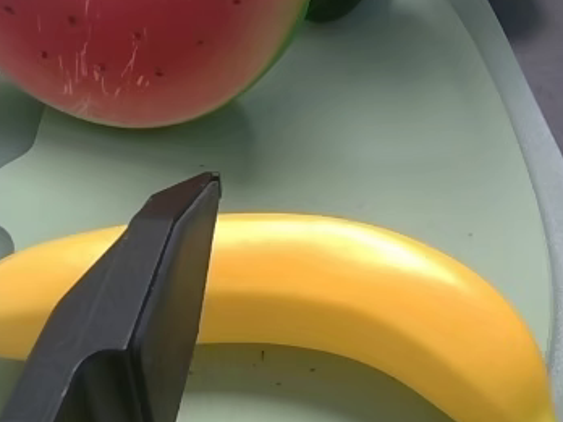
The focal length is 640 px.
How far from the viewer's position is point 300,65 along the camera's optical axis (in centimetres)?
27.7

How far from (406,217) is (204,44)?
89 millimetres

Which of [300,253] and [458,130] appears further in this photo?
[458,130]

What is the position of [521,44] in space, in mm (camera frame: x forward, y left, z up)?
(1529, -599, 417)

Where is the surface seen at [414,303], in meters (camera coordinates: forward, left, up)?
(0.149, -0.031, -0.022)

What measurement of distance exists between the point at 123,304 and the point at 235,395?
9.6 cm

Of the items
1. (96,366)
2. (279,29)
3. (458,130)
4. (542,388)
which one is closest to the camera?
(96,366)

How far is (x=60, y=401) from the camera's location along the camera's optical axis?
7.5 centimetres

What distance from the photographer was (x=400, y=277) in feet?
0.500

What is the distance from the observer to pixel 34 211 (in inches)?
8.53

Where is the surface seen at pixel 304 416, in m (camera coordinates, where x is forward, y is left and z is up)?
(0.171, -0.006, -0.054)

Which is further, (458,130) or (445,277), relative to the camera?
(458,130)

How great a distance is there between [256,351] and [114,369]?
0.103m

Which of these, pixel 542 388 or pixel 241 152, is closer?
pixel 542 388

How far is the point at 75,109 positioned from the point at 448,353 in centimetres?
14.6

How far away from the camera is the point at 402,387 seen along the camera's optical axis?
0.175 m

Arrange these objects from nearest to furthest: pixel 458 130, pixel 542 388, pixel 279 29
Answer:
pixel 542 388 < pixel 279 29 < pixel 458 130

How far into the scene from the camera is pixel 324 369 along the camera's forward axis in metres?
0.179

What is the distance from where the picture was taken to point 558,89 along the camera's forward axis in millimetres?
1407

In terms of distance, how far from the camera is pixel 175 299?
3.85 inches

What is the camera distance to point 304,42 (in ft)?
0.947
